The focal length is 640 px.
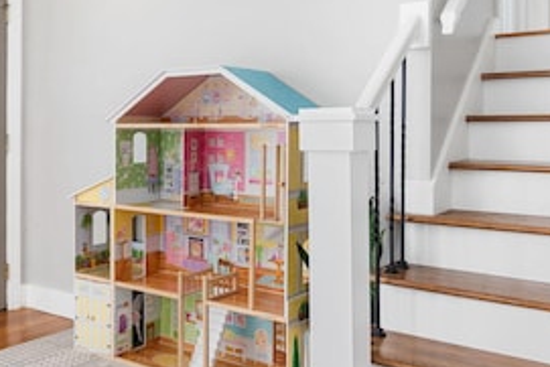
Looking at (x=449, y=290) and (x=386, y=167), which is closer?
(x=449, y=290)

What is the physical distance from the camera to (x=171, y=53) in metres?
3.21

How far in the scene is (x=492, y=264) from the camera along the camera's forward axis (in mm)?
2138

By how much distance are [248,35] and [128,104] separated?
0.65m

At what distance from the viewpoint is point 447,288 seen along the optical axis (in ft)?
6.47

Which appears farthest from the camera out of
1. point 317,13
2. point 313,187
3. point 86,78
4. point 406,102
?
point 86,78

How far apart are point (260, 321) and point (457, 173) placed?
1.09 metres

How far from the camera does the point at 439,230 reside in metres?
2.22

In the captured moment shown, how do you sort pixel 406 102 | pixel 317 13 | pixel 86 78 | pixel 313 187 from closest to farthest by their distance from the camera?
pixel 313 187, pixel 406 102, pixel 317 13, pixel 86 78

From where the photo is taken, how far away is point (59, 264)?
147 inches

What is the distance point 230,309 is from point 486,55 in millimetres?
1544

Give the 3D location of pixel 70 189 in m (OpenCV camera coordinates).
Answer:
(-1.20, 0.03, 3.63)

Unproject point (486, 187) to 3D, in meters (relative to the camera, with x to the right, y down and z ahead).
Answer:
(0.76, 0.01, 2.39)

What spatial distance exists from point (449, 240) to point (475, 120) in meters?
0.63

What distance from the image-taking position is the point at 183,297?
9.38 ft

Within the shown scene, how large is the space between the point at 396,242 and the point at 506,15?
149cm

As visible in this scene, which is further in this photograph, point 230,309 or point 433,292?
point 230,309

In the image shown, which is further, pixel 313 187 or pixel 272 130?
pixel 272 130

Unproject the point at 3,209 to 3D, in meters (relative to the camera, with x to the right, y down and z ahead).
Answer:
(-1.64, 0.16, 3.73)

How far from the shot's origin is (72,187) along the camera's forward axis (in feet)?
11.9

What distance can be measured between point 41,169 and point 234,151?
1.44 metres

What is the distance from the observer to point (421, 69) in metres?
2.25

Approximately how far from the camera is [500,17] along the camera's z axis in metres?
3.15
